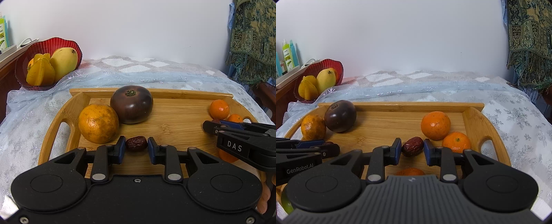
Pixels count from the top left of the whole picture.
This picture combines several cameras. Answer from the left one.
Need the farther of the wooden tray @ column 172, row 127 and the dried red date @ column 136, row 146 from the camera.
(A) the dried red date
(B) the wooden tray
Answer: B
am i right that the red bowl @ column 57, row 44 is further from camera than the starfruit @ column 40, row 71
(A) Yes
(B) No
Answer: A
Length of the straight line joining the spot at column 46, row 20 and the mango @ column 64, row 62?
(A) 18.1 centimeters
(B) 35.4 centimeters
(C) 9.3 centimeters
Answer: B
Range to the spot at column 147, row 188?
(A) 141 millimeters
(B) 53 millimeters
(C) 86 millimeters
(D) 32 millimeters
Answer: B
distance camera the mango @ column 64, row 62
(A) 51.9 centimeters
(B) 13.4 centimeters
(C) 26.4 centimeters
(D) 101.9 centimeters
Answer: C
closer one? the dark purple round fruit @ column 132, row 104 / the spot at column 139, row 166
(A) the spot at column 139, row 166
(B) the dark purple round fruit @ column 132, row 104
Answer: A
